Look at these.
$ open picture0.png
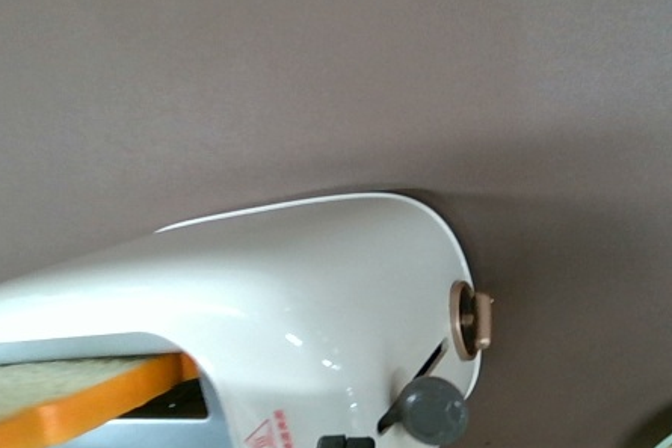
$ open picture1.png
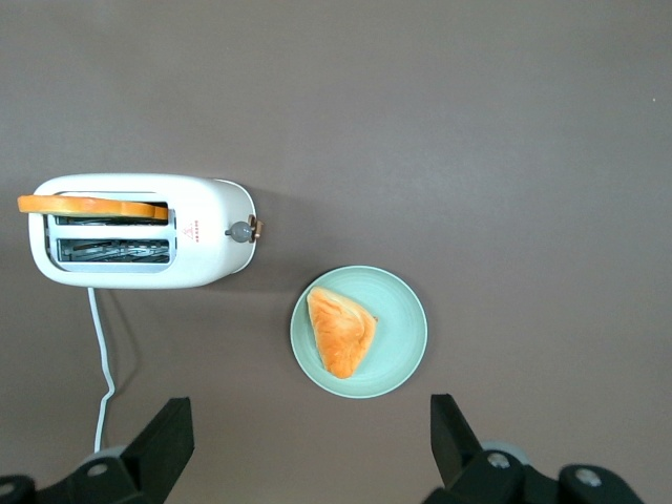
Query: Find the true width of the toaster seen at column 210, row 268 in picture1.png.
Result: 0.129 m
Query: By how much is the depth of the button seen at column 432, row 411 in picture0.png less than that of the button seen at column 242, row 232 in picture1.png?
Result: 0.267 m
